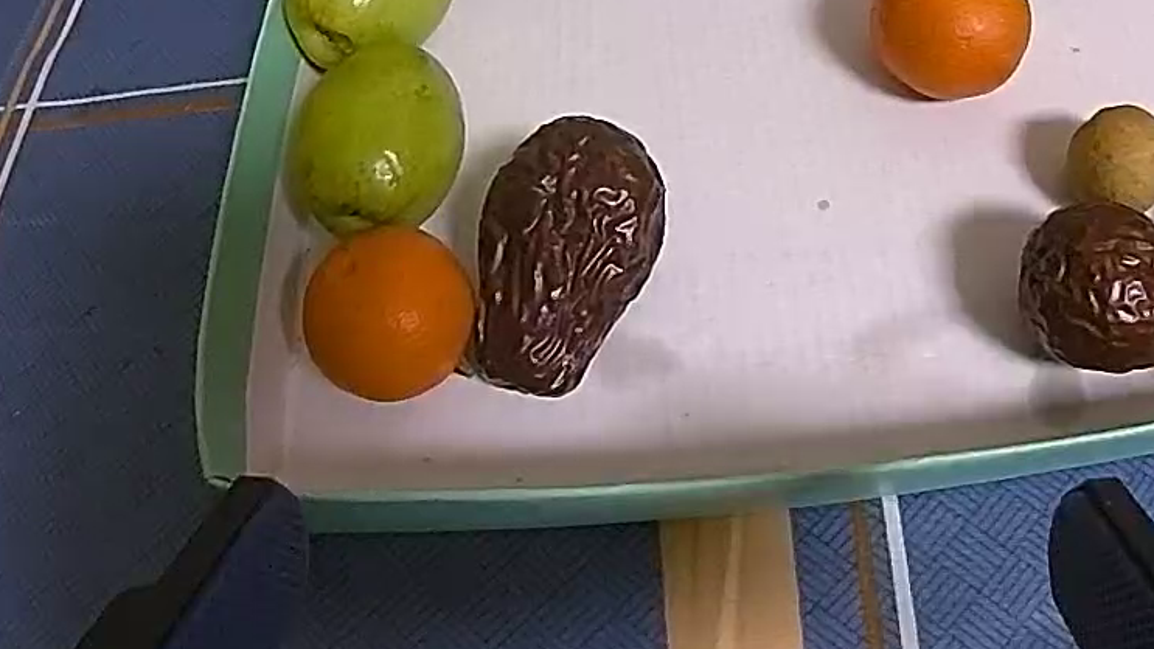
Q1. The tray near (833, 492): which way does the orange near (385, 314) have to move to get there, right or left?
A1. Right.

Q2. What vertical direction in the picture is the tray near (833, 492) from the big wrinkly brown fruit near (569, 275), up or down?
A2. Down.

Q3. Image-space vertical direction needed to move the tray near (833, 492) onto the orange near (385, 314): up or down?
A3. Up.

Q4. The big wrinkly brown fruit near (569, 275) wider than 3 inches?
A4. No.

Q5. If the robot picked up the orange near (385, 314), which horizontal direction would it need to carry it to reach the big wrinkly brown fruit near (569, 275)?
A5. Right.

